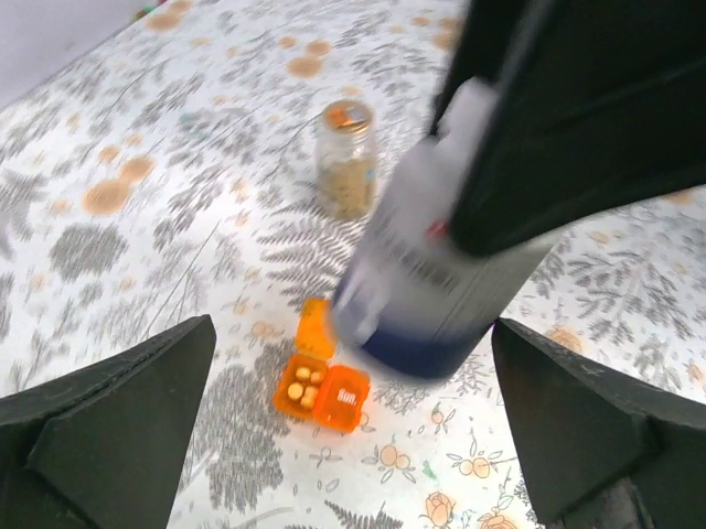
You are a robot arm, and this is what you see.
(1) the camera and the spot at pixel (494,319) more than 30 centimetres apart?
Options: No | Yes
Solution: No
